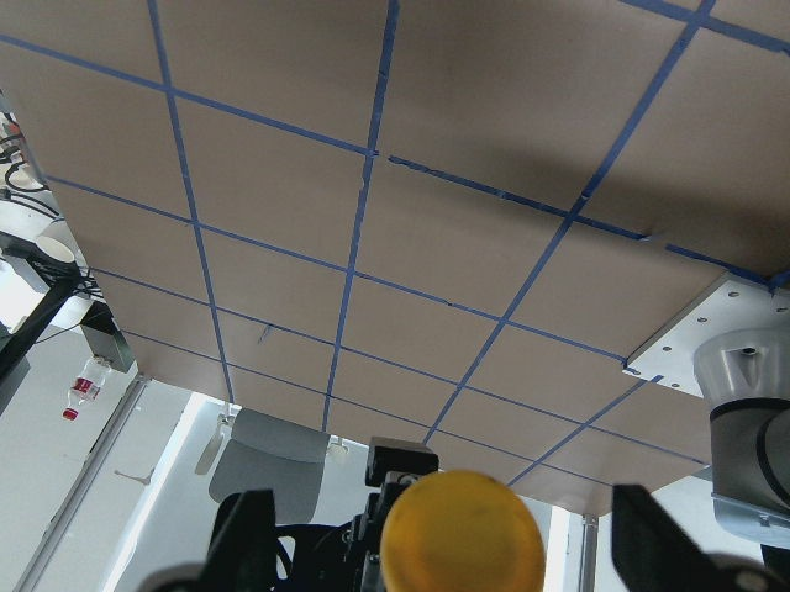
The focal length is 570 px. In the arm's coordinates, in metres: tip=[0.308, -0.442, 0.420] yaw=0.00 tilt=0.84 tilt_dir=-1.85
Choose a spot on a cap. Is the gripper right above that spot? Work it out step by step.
Cap: at (463, 532)
Going straight down, the gripper lands at: (442, 491)
Offset right in the image ≈ 0.008 m
Offset up in the image ≈ -0.001 m
Image right, in the arm's axes = (cos(yaw), sin(yaw)) = (cos(0.00), sin(0.00)) = (1.000, 0.000)
Image up, in the arm's axes = (-sin(yaw), cos(yaw)) = (0.000, 1.000)
Move = offset right × image right + offset up × image up = 0.008 × (1.000, 0.000) + (-0.001) × (0.000, 1.000) = (0.008, -0.001) m
Goal = tip + move = (0.308, -0.442) + (0.008, -0.001) = (0.316, -0.443) m
Distance to move = √(0.008² + (-0.001)²) = 0.008 m
Lined up (within 0.02 m)? 0.008 < 0.02, so yes
